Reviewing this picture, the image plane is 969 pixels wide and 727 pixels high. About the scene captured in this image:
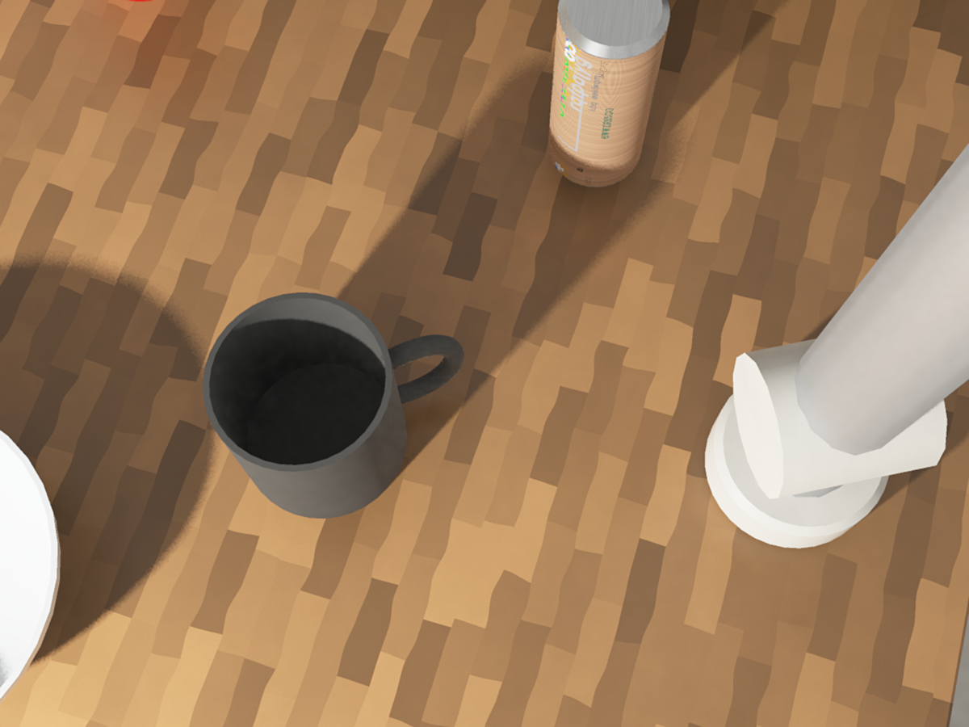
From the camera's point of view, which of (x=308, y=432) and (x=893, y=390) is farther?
(x=308, y=432)

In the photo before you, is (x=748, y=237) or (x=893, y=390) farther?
(x=748, y=237)

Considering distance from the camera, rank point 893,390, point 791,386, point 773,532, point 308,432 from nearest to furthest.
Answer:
point 893,390
point 791,386
point 773,532
point 308,432

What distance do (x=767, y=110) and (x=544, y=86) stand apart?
0.427 feet

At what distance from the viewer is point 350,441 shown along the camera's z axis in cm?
64.3

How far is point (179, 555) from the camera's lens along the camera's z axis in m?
0.628

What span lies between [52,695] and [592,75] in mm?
402

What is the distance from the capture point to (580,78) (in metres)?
0.598

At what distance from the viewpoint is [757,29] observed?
73.2 cm

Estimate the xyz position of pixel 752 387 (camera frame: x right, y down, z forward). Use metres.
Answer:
(0.119, 0.011, 0.544)

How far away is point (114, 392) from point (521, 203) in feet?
0.807

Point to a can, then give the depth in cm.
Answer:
(604, 86), 59.6 cm

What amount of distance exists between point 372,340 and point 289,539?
4.82 inches

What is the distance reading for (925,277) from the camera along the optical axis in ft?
1.218

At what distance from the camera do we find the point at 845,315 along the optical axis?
1.465ft

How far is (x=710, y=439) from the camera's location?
629mm

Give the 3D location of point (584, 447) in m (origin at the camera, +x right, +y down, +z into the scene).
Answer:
(0.052, 0.044, 0.645)

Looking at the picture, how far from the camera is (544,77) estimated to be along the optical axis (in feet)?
2.369
